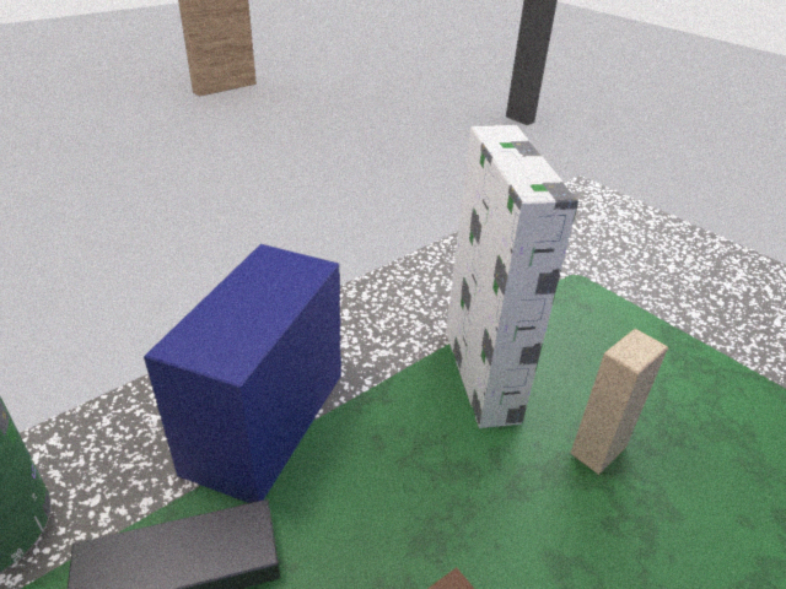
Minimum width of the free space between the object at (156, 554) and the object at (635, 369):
177 mm
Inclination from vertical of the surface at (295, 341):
0°
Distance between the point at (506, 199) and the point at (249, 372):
149 mm
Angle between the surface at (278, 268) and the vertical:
90°
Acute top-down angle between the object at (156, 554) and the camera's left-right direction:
17°
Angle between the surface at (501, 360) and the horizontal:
90°
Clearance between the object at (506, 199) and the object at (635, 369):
33 mm
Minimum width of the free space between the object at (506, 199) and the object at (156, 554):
134 mm
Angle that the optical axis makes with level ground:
37°
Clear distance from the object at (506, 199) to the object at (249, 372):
80 mm
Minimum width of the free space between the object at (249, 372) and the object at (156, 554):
6 mm
